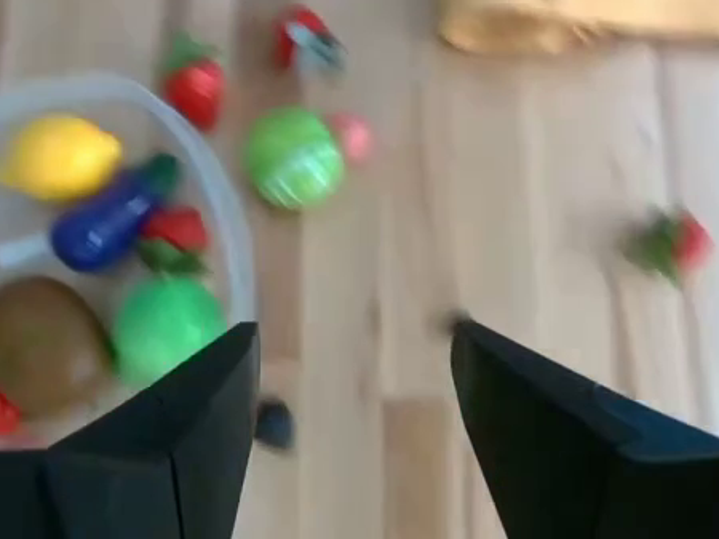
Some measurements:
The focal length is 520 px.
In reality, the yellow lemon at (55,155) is 4.8cm wide.
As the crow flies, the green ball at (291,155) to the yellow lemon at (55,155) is 11.1cm.
